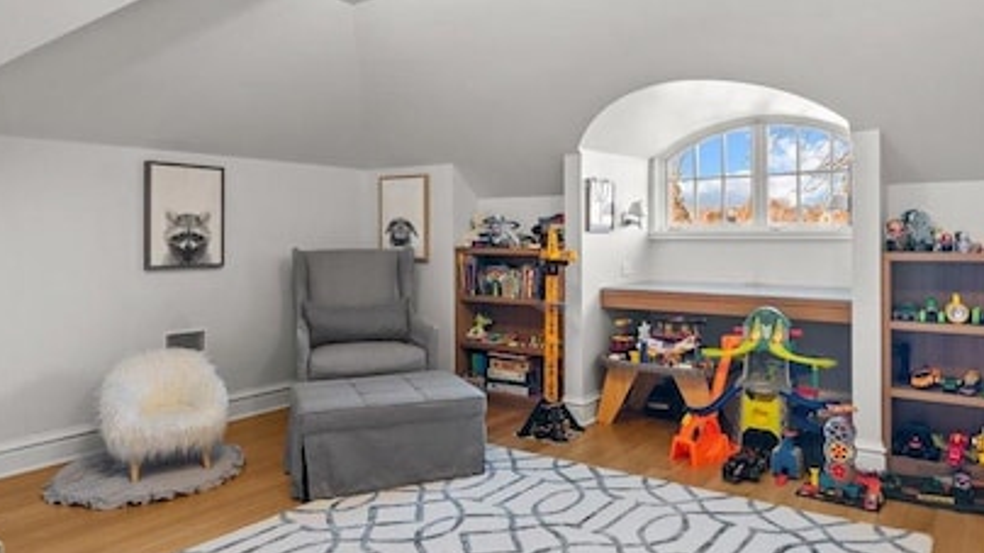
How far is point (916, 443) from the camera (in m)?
3.44
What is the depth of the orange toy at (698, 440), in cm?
366.8
